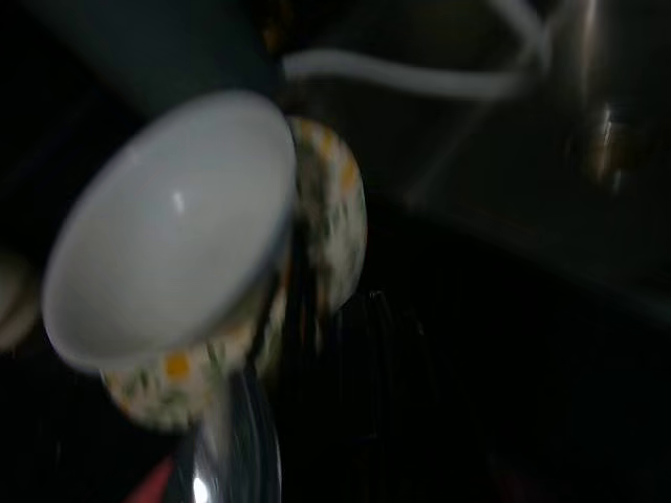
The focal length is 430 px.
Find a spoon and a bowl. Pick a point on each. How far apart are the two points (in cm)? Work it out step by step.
Spoon: at (236, 450), depth ≈ 13.5 cm
Bowl: at (173, 225), depth ≈ 26.3 cm
Gap across the image ≈ 10.4 cm
Depth gap = 26.3 - 13.5 = 12.8 cm
Straight-line distance = sqrt(gap across the image^2 + depth gap^2) = sqrt(10.4^2 + 12.8^2) = 16.5 cm
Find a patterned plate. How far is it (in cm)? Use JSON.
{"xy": [336, 225], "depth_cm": 23.0}
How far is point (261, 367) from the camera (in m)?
0.148
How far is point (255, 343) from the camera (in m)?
0.160
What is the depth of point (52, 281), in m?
0.229
